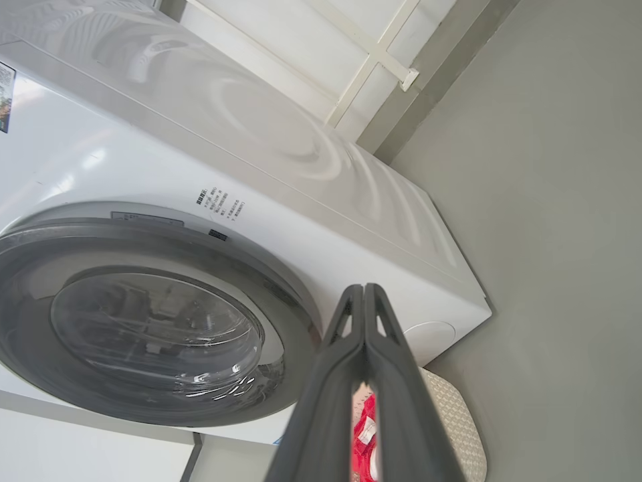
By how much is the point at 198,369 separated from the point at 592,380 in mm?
631

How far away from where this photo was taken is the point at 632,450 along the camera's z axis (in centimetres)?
30.3

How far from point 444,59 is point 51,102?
1030 millimetres

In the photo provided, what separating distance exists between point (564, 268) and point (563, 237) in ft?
0.18

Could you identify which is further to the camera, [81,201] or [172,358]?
[172,358]

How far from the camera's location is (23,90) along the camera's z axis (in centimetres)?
32.0

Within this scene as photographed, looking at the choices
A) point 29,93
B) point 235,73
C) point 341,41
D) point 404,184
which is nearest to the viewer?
point 29,93

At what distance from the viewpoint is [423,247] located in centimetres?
56.0

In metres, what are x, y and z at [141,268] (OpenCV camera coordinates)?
(-0.214, 0.033, 0.410)

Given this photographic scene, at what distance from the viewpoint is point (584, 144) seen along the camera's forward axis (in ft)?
1.75

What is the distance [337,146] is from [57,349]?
1.943ft

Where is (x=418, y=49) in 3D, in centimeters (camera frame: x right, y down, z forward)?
(35.5, -69.4, 120.9)

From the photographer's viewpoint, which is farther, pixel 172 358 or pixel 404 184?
pixel 404 184

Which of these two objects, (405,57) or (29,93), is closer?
(29,93)

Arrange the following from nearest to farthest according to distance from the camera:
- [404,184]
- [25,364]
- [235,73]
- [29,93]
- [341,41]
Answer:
1. [29,93]
2. [25,364]
3. [235,73]
4. [404,184]
5. [341,41]

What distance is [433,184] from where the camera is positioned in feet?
2.94

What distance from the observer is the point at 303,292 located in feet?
1.48

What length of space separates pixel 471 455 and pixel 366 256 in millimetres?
317

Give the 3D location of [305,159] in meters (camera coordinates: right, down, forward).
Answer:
(-0.025, -0.127, 0.531)

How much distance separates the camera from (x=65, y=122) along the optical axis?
0.34 meters

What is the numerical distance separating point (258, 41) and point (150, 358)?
3.440ft

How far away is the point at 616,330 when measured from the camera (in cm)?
37.2

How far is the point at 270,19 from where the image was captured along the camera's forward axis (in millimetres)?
1131
